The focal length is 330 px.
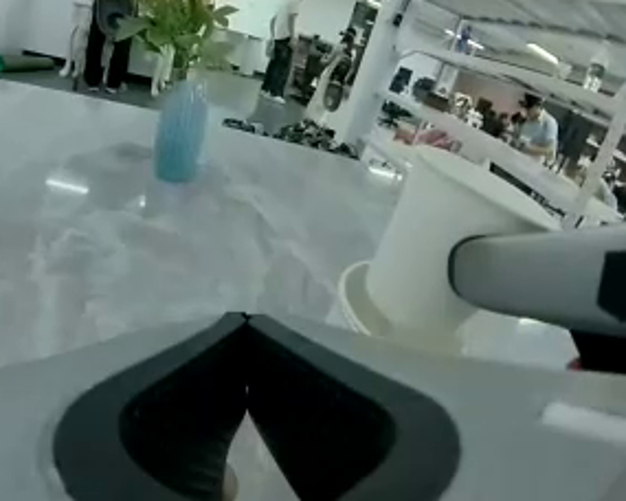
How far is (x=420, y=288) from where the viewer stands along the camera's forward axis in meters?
0.15

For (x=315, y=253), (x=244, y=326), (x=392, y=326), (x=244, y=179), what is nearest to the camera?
(x=244, y=326)

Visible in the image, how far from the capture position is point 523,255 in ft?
0.35

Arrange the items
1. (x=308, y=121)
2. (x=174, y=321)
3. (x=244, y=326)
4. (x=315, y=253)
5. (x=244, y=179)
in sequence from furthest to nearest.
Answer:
(x=308, y=121)
(x=244, y=179)
(x=315, y=253)
(x=174, y=321)
(x=244, y=326)

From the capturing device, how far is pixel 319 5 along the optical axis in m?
4.35

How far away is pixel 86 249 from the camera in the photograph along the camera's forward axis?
9.09 inches

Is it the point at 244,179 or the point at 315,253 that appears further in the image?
the point at 244,179

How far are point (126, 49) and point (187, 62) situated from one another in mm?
2923

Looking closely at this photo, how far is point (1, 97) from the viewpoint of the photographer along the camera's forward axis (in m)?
0.33

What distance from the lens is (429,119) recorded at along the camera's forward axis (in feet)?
7.12

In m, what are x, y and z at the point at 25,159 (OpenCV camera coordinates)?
(-0.309, -0.081, 0.268)

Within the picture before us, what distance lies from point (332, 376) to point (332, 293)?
0.772 feet

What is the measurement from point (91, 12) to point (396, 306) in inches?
122.80

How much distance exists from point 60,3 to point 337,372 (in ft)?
12.41

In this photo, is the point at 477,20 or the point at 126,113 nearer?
the point at 126,113

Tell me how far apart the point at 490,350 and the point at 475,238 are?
0.25m

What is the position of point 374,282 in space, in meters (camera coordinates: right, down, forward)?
(0.031, 0.016, 0.175)

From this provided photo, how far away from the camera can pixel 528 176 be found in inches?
56.49

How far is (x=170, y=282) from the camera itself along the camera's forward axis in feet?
0.81

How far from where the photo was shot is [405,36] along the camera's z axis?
2342 mm

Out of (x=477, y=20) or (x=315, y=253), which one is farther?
(x=477, y=20)

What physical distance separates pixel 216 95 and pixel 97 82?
4.666ft

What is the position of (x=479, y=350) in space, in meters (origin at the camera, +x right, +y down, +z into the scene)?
(0.157, 0.099, 0.318)
